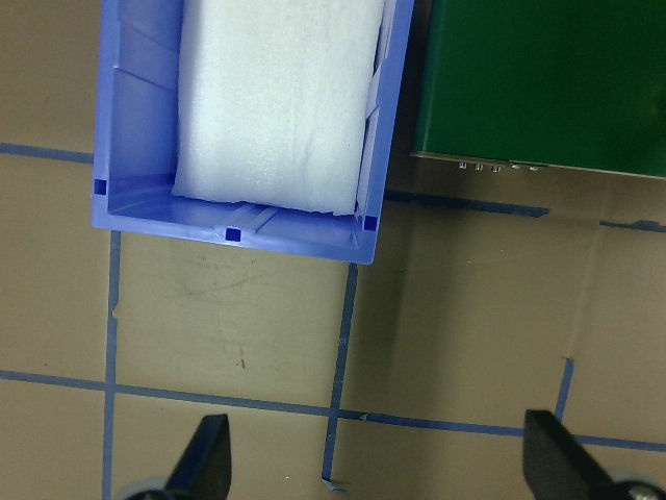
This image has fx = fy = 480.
Operator: how far in front of the tool tip is the blue plastic bin near (x=137, y=99), along the approach
Robot: 8.3 inches
Operator: how far in front of the tool tip is the white foam sheet near (x=276, y=72), along the approach
Robot: 10.9 inches
Operator: Camera view: the blue plastic bin near (x=137, y=99) left or right of the gripper?
Robot: left
